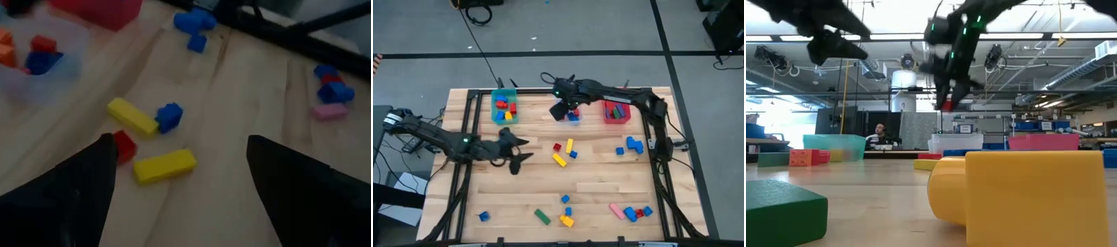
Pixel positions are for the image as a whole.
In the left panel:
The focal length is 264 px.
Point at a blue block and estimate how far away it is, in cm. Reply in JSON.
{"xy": [168, 115], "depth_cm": 34.7}
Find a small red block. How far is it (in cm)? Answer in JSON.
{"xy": [123, 147], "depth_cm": 31.0}
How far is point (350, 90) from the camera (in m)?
0.488
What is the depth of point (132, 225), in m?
0.273
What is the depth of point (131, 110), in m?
0.362
